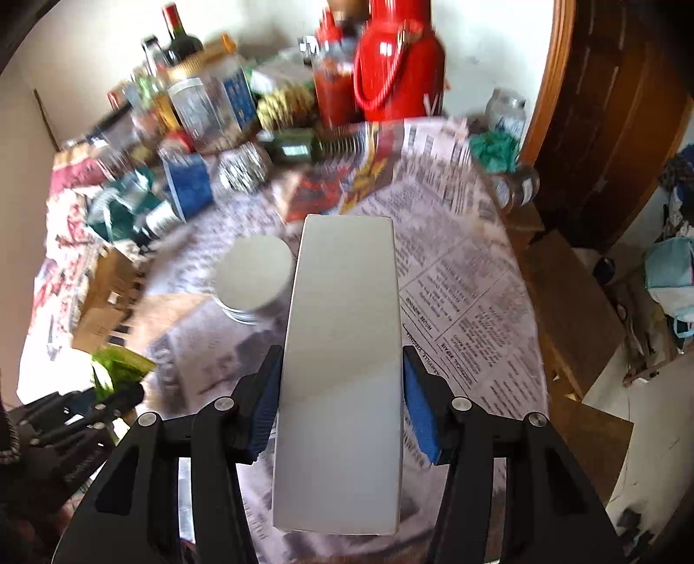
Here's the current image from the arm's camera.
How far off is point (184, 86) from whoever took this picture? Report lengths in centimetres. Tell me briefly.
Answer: The distance between the lens and point (184, 86) is 22.9 cm.
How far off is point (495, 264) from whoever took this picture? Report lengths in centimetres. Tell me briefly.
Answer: The distance between the lens and point (495, 264) is 19.9 cm.
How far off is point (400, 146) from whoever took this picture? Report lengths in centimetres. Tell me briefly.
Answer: The distance between the lens and point (400, 146) is 29.1 cm.
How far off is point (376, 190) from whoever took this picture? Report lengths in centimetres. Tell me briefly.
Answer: The distance between the lens and point (376, 190) is 25.8 cm.
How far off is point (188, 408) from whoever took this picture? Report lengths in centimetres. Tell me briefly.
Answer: The distance between the lens and point (188, 408) is 17.2 cm.
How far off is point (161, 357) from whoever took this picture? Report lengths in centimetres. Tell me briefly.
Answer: The distance between the lens and point (161, 357) is 19.6 cm.
